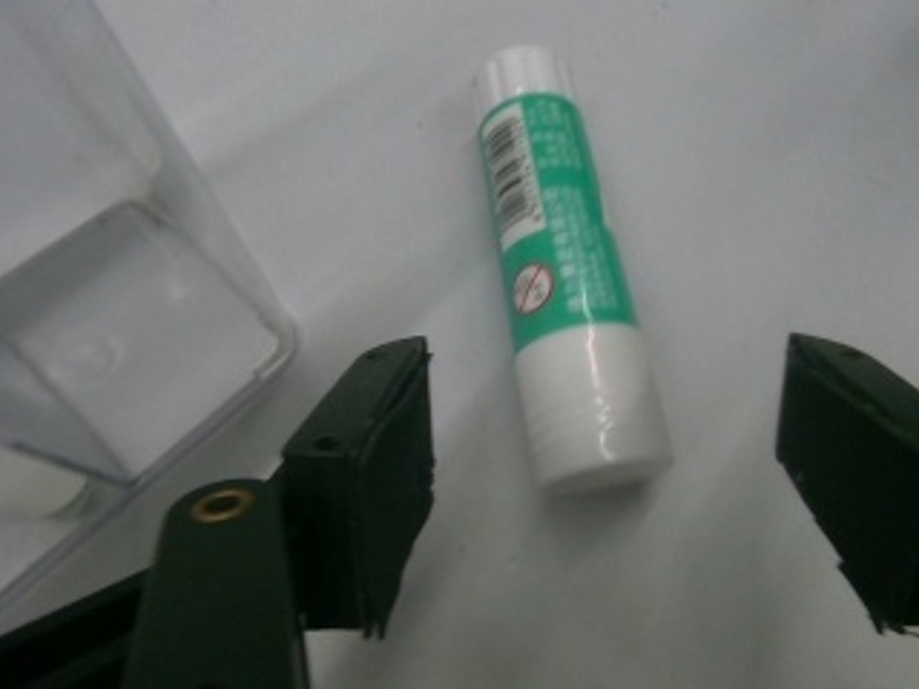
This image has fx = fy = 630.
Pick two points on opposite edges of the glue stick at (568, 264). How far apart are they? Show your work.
Actual span ≈ 2.3 cm
Opposite edges: (503, 280), (615, 254)
Span in the image = sqrt((615 - 503)^2 + (280 - 254)^2) = 115 px
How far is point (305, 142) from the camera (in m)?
0.156
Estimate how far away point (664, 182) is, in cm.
16.0
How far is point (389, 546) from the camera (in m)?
0.076
